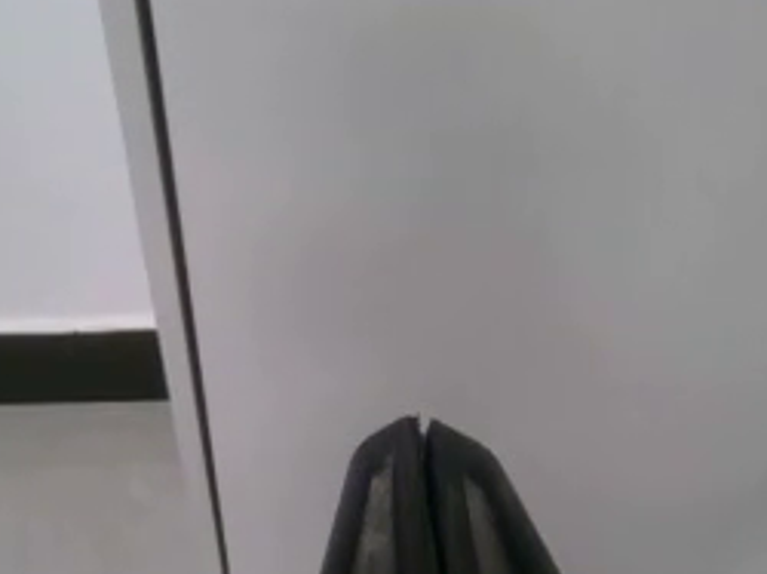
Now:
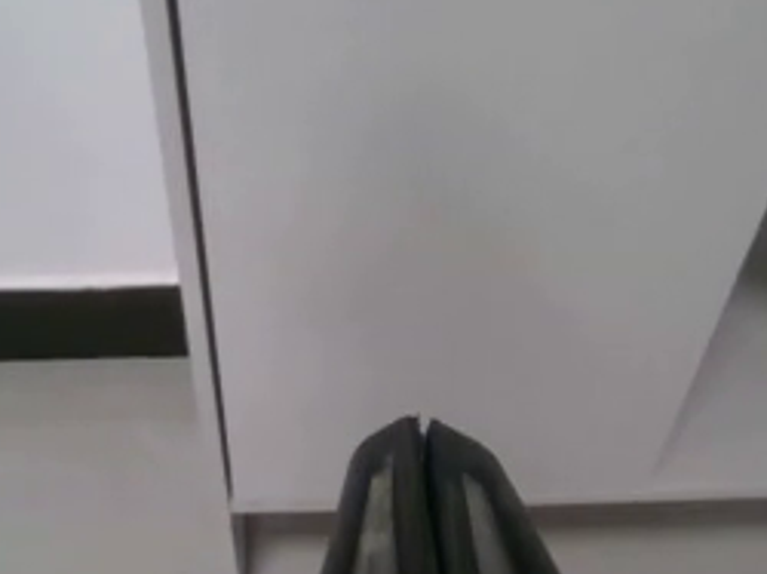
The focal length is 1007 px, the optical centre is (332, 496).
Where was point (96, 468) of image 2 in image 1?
[83, 528]
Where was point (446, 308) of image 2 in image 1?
[473, 418]
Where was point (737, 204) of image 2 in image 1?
out of view
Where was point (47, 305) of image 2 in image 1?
[31, 349]
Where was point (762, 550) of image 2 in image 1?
out of view
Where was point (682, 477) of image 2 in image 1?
out of view
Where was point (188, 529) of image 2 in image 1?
out of view
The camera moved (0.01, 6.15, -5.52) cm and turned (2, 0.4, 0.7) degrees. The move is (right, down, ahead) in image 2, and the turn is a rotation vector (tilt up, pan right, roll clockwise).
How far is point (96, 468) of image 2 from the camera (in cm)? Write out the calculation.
In image 1: (83, 528)
Lens distortion: small
Without the rotation = (83, 528) rotated by (-2, -0.4, -0.7) degrees = (76, 566)
Parallax in y = 566 − 468 = 98 px
Pixels from centre = 566 − 496 = 70 px
Depth = (focal length × move down − pixels from centre × move ahead) ÷ parallax = (1007 × 6.15 − 70 × (-5.52)) ÷ 98 = (6193.05 − (-386.4)) ÷ 98 = 6579.45 ÷ 98 = 67.1 cm
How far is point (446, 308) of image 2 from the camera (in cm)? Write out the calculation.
In image 1: (473, 418)
Lens distortion: small
Without the rotation = (473, 418) rotated by (-2, -0.4, -0.7) degrees = (465, 452)
Parallax in y = 452 − 308 = 144 px
Pixels from centre = 452 − 496 = -44 px
Depth = (focal length × move down − pixels from centre × move ahead) ÷ parallax = (1007 × 6.15 − (-44) × (-5.52)) ÷ 144 = (6193.05 − 242.88) ÷ 144 = 5950.17 ÷ 144 = 41.3 cm
